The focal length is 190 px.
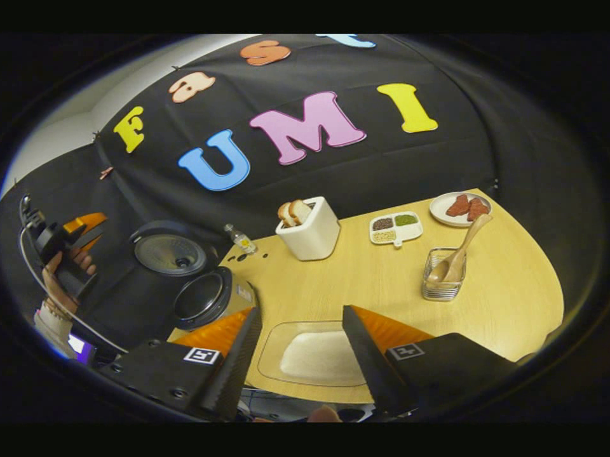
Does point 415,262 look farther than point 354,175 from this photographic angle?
No

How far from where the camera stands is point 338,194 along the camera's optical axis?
0.76m

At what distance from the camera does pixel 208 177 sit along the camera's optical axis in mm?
794

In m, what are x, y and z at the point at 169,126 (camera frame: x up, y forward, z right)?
(0.598, 0.594, -0.648)

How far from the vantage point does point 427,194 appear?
0.67 meters

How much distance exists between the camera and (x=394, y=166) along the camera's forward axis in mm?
633

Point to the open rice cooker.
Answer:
[206,297]

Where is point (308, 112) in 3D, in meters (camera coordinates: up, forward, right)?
(0.468, 0.552, 0.018)

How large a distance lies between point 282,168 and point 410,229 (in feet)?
1.73

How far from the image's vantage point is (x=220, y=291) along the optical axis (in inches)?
16.36

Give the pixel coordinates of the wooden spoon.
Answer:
(457,254)

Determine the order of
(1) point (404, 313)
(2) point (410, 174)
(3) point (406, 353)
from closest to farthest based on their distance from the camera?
1. (3) point (406, 353)
2. (1) point (404, 313)
3. (2) point (410, 174)

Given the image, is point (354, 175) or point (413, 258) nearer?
point (413, 258)

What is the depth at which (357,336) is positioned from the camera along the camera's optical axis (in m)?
0.10

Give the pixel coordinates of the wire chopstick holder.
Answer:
(443, 289)

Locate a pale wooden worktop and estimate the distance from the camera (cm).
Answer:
[373,285], 41.7 cm

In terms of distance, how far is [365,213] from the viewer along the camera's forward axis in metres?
0.75

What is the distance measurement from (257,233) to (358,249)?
60.6 centimetres

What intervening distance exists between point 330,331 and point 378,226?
14.94 inches

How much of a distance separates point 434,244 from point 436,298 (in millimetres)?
188

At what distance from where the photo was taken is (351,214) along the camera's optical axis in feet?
2.56
